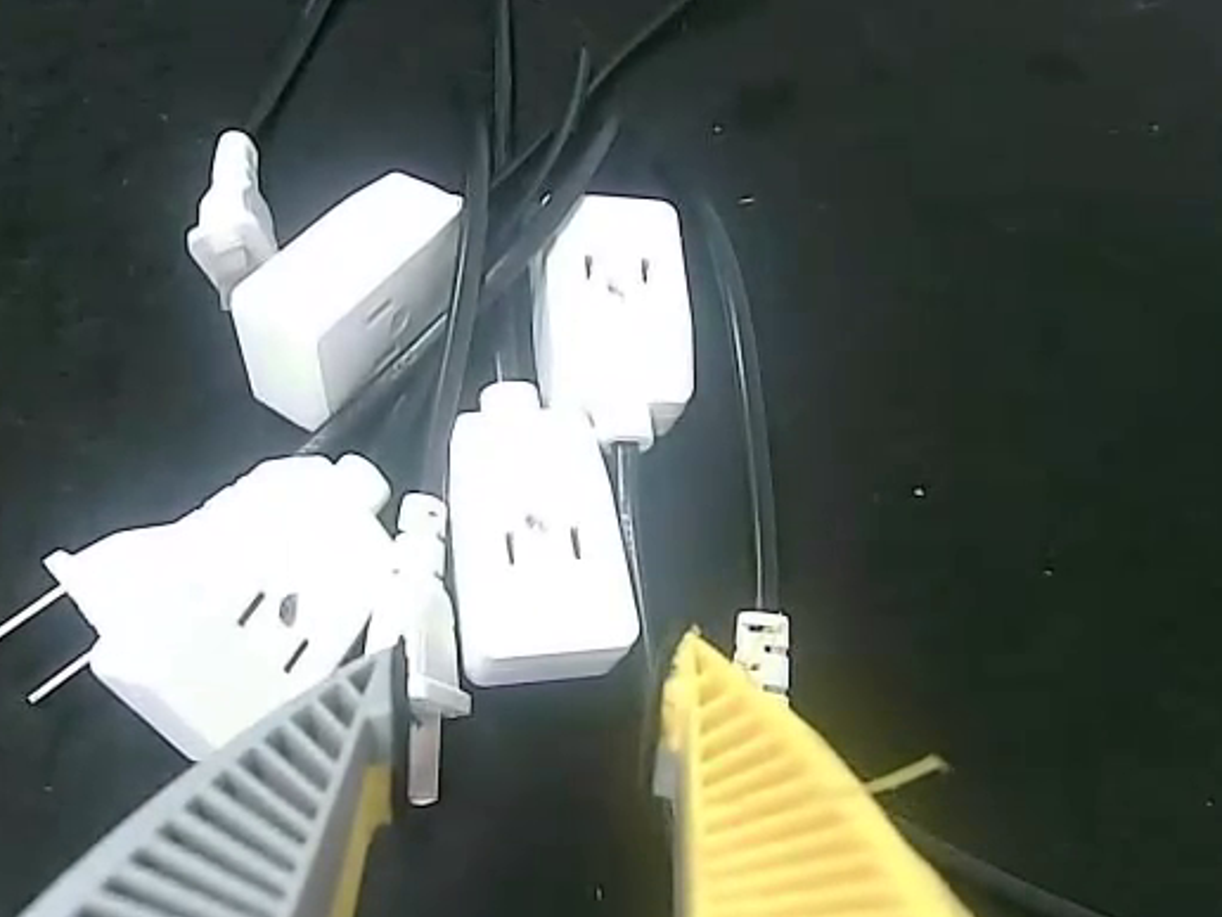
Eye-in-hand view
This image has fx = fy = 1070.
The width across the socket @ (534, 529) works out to 3.1 cm.
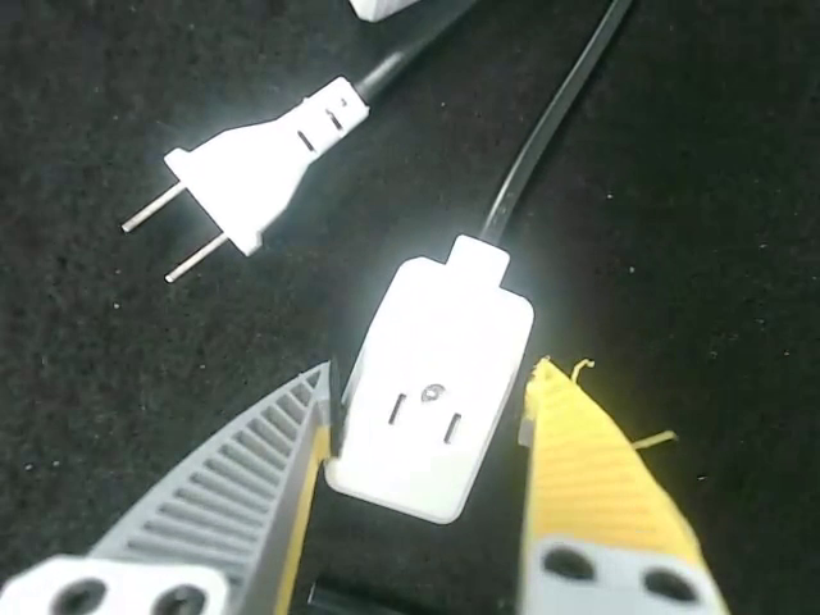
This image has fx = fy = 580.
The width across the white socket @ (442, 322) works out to 3.3 cm.
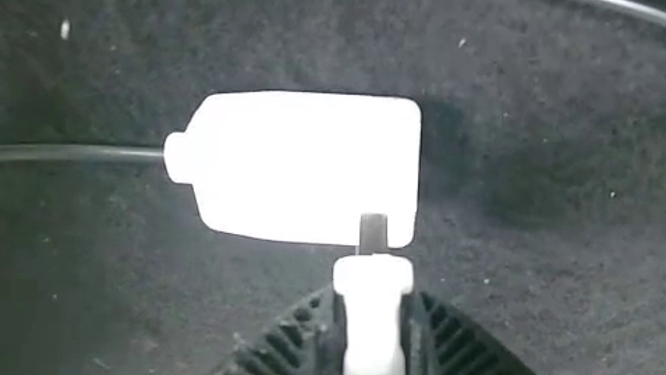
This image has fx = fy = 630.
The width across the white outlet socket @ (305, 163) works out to 3.2 cm.
